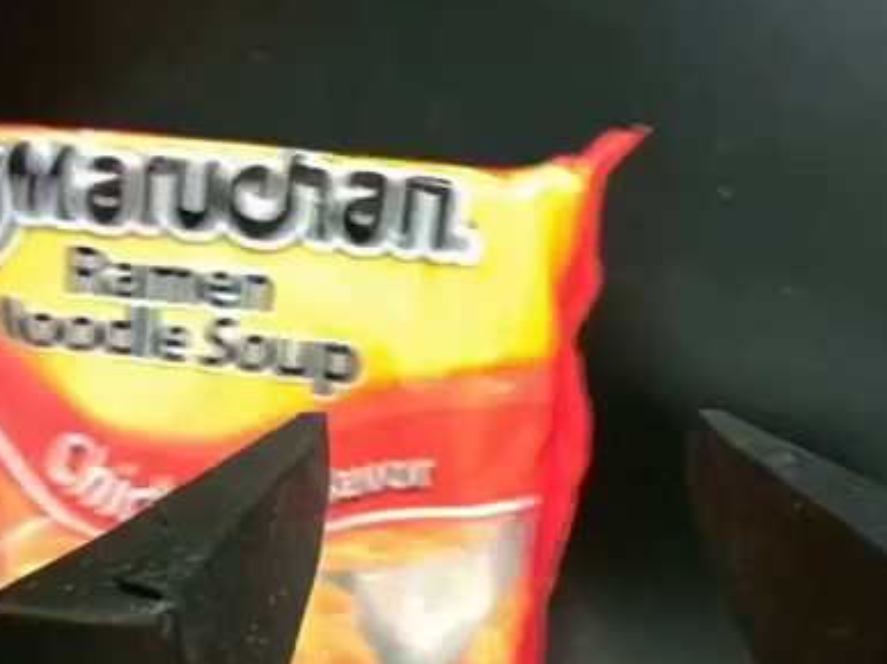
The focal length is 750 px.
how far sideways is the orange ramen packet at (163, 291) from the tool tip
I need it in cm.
Around 5.8 centimeters left.
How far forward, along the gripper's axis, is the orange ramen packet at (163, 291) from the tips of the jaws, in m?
0.019 meters in the pointing direction.
